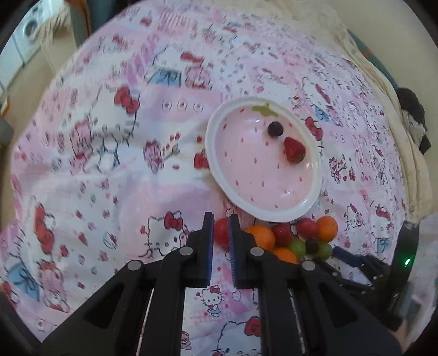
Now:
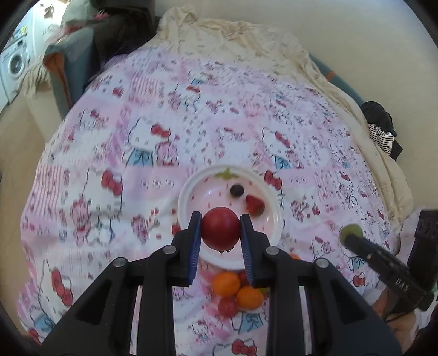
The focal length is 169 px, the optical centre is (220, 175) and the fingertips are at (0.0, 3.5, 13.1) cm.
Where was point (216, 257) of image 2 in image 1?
[247, 201]
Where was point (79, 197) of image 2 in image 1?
[84, 117]
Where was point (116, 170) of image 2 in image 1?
[134, 87]
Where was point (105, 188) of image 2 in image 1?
[118, 105]
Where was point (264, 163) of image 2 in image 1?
[305, 108]
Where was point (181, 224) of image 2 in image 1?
[208, 155]
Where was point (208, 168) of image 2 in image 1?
[245, 98]
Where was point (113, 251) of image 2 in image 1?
[113, 180]
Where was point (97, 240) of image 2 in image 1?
[95, 166]
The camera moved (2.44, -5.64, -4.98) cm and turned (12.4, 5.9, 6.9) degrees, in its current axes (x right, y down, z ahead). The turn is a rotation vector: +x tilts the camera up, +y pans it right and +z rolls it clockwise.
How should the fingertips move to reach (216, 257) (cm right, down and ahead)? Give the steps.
In image 1: (247, 201)
Lens distortion: small
With the camera's turn undone = (247, 201) rotated by (-12.4, -5.9, -6.9) degrees = (236, 237)
Parallax in x = 236 - 216 = 20 px
Pixels from centre = 236 - 220 = 16 px
Depth = (focal length * move right - pixels from centre * move ahead) / parallax = (169 * 2.44 - 16 * (-4.98)) / 20 = (412.36 - (-79.68)) / 20 = 492.04 / 20 = 24.6 cm
Right of the camera: about -0.5 cm
Down from the camera: about 12.9 cm
Offset = (right, down, depth) - fingertips = (-0.5, 12.9, 24.6) - (0.0, 3.5, 13.1) = (-0.5, 9.4, 11.5) cm
Between the fingers? no
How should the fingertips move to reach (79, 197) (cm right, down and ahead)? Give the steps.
In image 1: (84, 117)
Lens distortion: too large to triangulate
Depth: about 20.4 cm
Right of the camera: about -23.1 cm
Down from the camera: about 3.6 cm
Offset = (right, down, depth) - fingertips = (-23.1, 3.6, 20.4) - (0.0, 3.5, 13.1) = (-23.1, 0.1, 7.3) cm
Between the fingers? no
